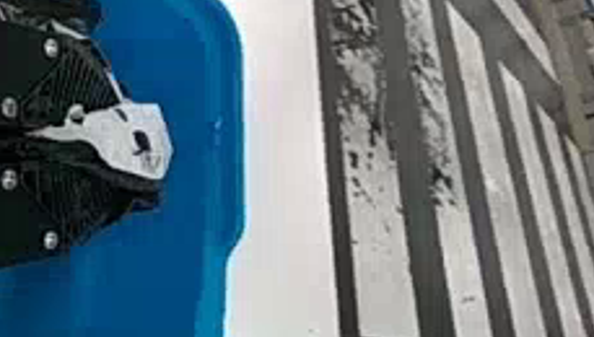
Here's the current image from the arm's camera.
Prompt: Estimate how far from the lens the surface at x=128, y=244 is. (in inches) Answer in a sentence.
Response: From the lens, the surface at x=128, y=244 is about 9.8 in away.

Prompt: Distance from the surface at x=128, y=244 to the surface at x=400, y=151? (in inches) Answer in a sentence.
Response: Taking depth into account, the surface at x=400, y=151 and the surface at x=128, y=244 are 87.1 in apart.

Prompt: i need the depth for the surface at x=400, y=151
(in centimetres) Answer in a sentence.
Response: Relative to the camera, the surface at x=400, y=151 sits at a depth of 239.9 cm.

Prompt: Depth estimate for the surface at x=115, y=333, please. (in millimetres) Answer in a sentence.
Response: The range from the camera to the surface at x=115, y=333 is 233 mm.

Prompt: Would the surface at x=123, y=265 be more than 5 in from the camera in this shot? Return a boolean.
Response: True

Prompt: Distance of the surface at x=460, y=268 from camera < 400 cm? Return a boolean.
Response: True

